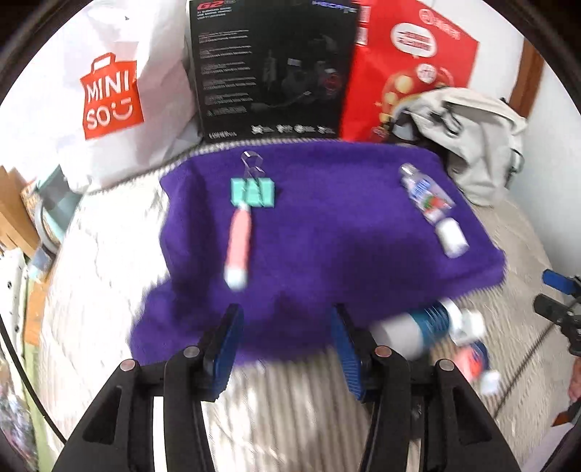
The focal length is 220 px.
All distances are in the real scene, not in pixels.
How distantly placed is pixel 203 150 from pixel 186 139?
33 mm

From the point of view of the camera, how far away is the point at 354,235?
0.210 meters

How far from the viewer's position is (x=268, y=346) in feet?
0.491

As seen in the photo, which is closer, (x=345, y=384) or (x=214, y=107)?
(x=345, y=384)

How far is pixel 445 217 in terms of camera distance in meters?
0.219

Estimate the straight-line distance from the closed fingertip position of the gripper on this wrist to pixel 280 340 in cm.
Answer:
3.7

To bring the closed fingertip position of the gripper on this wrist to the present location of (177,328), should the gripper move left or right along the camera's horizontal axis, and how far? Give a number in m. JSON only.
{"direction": "left", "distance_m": 0.070}

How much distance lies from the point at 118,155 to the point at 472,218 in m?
0.451

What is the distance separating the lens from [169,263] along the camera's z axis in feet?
0.471

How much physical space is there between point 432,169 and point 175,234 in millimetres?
327

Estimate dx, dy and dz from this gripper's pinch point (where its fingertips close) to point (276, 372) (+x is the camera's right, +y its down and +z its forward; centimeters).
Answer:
(-0.8, 5.4, 1.6)

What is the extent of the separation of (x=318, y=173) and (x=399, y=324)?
0.192 meters

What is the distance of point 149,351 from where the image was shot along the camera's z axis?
110mm

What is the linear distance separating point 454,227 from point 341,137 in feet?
0.729

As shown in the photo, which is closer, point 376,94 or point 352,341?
point 352,341

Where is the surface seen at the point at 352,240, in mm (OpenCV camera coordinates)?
(62, -11, 206)

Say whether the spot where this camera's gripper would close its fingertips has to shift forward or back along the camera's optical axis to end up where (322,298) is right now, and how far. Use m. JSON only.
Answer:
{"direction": "forward", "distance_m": 0.044}

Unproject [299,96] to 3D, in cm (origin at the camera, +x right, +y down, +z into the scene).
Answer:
(1.6, -21.5, 25.2)

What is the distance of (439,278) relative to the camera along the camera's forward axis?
0.614 feet

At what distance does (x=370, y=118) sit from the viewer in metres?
0.271

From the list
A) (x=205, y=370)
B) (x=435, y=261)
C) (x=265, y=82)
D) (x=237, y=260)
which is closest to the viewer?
(x=205, y=370)

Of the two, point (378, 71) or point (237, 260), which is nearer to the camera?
point (237, 260)

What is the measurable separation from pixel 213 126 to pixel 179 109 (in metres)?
0.061

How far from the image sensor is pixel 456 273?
19.1 cm

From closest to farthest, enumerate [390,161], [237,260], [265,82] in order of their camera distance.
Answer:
1. [237,260]
2. [265,82]
3. [390,161]

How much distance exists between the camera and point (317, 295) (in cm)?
17.6

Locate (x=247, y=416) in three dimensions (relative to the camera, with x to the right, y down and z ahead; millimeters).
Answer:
(-29, 119, 127)
